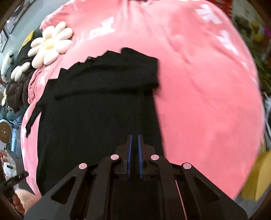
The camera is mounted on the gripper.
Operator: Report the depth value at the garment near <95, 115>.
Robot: It's about 0.217 m away.
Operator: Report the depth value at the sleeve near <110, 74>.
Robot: It's about 0.266 m away.
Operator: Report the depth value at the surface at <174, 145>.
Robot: It's about 0.188 m away.
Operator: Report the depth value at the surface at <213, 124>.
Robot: It's about 0.185 m away.
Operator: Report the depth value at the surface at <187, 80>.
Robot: It's about 0.261 m away.
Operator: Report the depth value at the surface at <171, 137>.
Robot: It's about 0.196 m away.
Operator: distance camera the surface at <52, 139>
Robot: 0.215 m from the camera.
